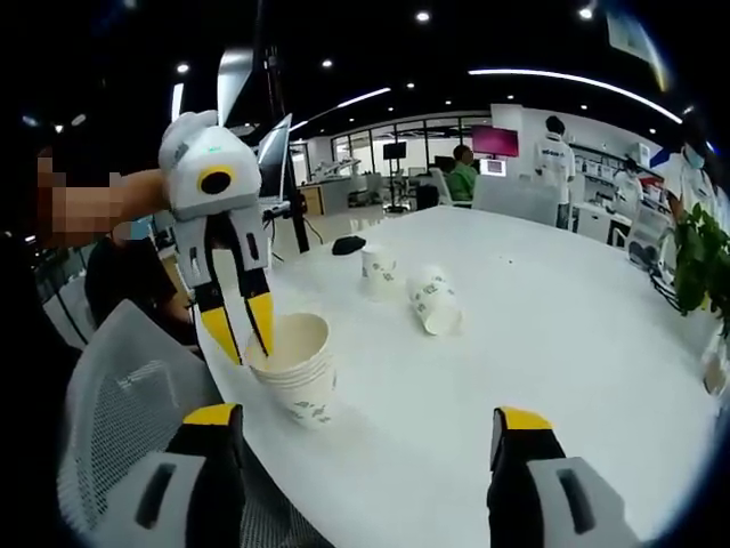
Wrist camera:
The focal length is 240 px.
The surface at [318, 199] is more remote from the camera than the surface at [216, 315] by 452.0 centimetres.
The distance between the camera and the surface at [505, 451] comes out to 6.4 centimetres.
The z-distance from the camera to the surface at [179, 162] is 10.8 centimetres.
Between the surface at [382, 128] and the surface at [325, 465], the nearer to the camera turns out to be the surface at [325, 465].
Seen from the camera, the surface at [248, 200] lies at a depth of 17.5 centimetres.
From the surface at [179, 162] to the surface at [216, 315] it is 11.8 centimetres.
